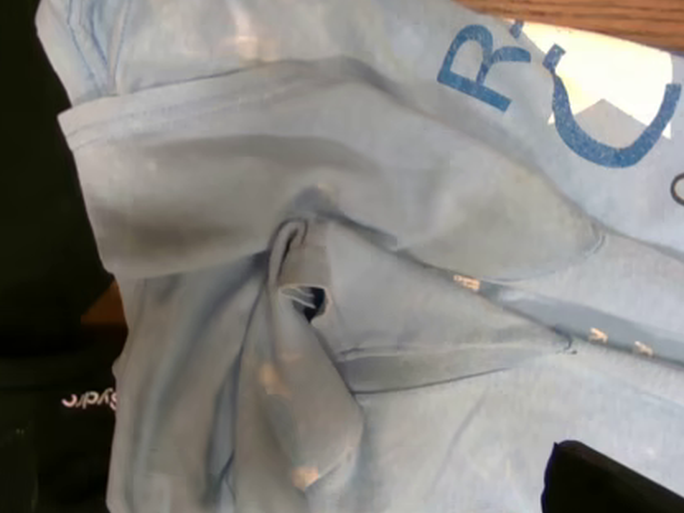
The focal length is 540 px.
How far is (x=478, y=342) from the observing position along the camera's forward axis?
0.788 ft

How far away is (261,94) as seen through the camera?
0.222m

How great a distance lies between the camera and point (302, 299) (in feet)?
0.735

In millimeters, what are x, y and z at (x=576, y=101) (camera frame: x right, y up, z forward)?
(98, 65, 235)

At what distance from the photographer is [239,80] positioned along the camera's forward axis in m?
0.221

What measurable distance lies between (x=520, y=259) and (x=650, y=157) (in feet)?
0.227

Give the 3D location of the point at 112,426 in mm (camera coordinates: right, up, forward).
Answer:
(-110, -81, 245)

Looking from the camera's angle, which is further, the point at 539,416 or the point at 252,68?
the point at 539,416

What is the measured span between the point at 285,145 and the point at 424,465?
158 millimetres

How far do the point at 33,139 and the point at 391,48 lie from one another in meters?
0.162

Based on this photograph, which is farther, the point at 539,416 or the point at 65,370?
the point at 539,416

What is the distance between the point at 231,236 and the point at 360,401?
0.094 meters

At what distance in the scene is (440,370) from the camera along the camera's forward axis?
243 mm

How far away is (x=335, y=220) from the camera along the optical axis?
230 millimetres

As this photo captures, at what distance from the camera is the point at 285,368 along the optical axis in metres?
0.223

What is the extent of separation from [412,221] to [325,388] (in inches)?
3.13

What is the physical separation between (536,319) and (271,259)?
119 mm

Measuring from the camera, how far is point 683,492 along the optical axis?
256mm

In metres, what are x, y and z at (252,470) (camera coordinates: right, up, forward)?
(-0.037, -0.090, 0.219)

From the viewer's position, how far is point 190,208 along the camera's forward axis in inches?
8.86

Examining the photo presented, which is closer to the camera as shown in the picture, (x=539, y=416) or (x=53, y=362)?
(x=53, y=362)
